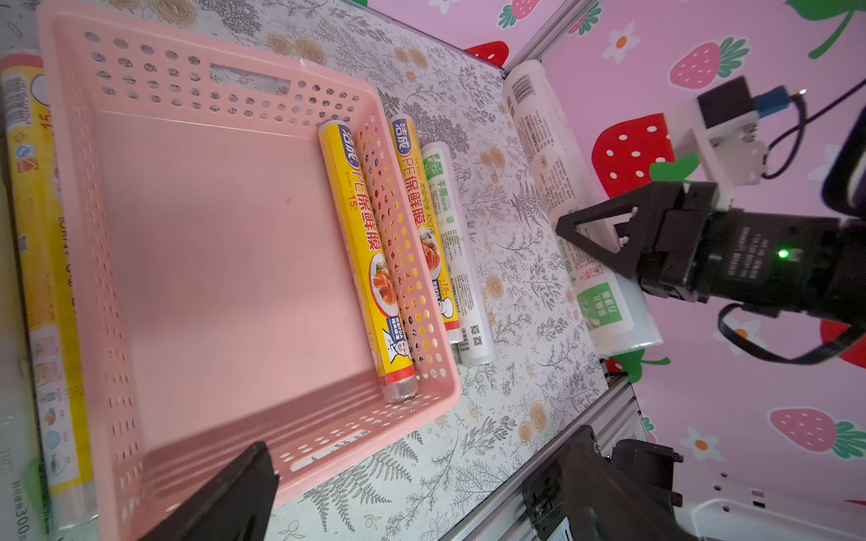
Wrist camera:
<question>Looking at the image, is the white plastic wrap roll @ (476,350) situated on the gripper's left or right? Answer in a sentence.</question>
<answer>From the hand's current position, the white plastic wrap roll @ (476,350) is to the right.</answer>
<question>Looking at the image, is the pink basket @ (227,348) situated on the gripper's left or right? Answer in a sentence.</question>
<answer>From the hand's current position, the pink basket is to the left.</answer>
<question>Compute the distance along the gripper's forward axis from the finger tips to the pink basket. Measure in centimetres. Answer in a sentence.</question>
<answer>Looking down the gripper's axis, the fingertips are behind the pink basket by 15.3 centimeters.</answer>
<question>How deep is the white plastic wrap roll @ (476,350) relative to the fingertips, in the gripper's pointing direction (centimetres)? Answer in a sentence.</question>
<answer>In the pointing direction, the distance still to close between the jaws and the white plastic wrap roll @ (476,350) is 23.4 centimeters.</answer>
